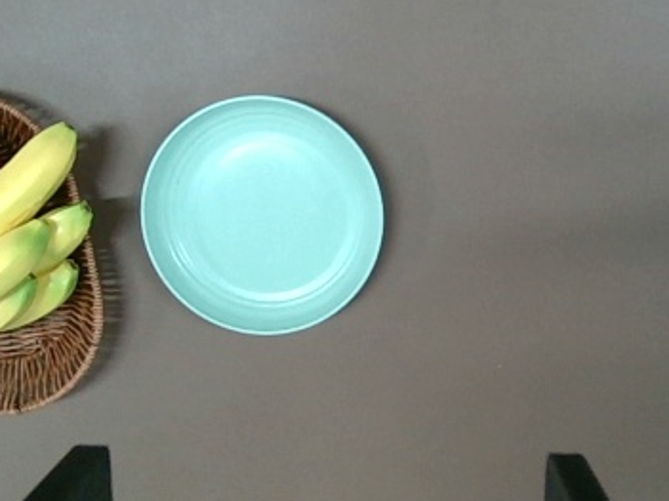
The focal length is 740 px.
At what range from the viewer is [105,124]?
2.037ft

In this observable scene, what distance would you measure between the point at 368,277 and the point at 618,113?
24.7 centimetres

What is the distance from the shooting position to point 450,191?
0.611 metres

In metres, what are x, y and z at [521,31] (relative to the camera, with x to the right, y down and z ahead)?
(0.149, -0.175, 0.575)

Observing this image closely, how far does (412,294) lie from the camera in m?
0.635

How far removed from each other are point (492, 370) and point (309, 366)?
161 millimetres

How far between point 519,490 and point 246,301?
300 mm

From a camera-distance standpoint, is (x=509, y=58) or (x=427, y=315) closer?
(x=509, y=58)

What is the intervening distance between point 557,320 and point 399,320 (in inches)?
5.36

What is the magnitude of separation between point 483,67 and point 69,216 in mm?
346

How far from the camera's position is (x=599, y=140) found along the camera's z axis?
590 millimetres

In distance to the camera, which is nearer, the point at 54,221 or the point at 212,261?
the point at 54,221

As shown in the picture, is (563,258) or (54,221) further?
(563,258)

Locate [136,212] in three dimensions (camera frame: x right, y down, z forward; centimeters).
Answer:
(-16.8, -3.3, 63.8)

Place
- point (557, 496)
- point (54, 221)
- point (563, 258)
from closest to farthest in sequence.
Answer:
point (557, 496), point (54, 221), point (563, 258)

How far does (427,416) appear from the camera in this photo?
0.661 metres

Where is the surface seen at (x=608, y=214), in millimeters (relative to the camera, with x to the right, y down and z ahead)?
(229, -30, 604)

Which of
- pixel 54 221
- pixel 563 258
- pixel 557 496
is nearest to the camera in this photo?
pixel 557 496

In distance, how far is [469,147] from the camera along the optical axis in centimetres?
60.1

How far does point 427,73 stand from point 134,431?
41.4cm

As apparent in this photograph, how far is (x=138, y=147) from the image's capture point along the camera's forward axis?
0.624 m

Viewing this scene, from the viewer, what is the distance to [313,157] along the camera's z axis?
60.9 cm

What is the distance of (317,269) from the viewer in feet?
2.069
